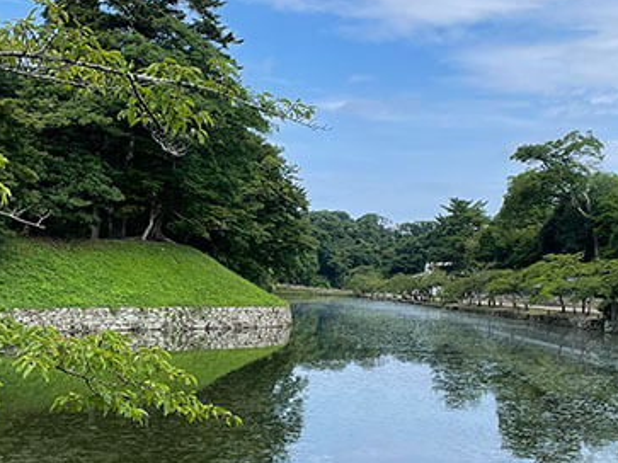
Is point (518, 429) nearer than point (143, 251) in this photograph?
Yes

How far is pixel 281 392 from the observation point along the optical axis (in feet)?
71.8

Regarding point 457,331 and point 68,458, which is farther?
point 457,331

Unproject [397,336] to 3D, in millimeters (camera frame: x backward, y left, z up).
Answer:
(-44334, -4939, -5905)

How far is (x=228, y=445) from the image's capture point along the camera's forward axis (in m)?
14.8

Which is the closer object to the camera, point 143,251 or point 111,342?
point 111,342

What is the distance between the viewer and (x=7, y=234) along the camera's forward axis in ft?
111

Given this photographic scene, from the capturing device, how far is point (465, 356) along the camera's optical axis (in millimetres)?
33889

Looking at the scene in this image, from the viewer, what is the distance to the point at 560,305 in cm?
6192

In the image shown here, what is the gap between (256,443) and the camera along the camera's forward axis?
15195mm

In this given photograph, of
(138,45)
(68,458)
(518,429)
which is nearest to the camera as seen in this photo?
(68,458)

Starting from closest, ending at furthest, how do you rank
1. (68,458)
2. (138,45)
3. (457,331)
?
(68,458)
(138,45)
(457,331)

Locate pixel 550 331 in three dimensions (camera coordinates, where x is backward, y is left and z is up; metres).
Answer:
(-50.75, -15.45, -6.43)

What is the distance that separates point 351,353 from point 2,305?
14.2 metres

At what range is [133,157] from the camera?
40474 mm

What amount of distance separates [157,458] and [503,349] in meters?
26.8

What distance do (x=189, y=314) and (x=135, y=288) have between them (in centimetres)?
258

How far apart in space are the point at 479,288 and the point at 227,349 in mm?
47877

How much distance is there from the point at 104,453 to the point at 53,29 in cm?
1067

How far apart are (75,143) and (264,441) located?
2584 cm

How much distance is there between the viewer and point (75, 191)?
35225 mm

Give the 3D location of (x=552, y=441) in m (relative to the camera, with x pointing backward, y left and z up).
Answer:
(-16.59, -5.16, -4.47)

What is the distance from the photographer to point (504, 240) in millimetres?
73850
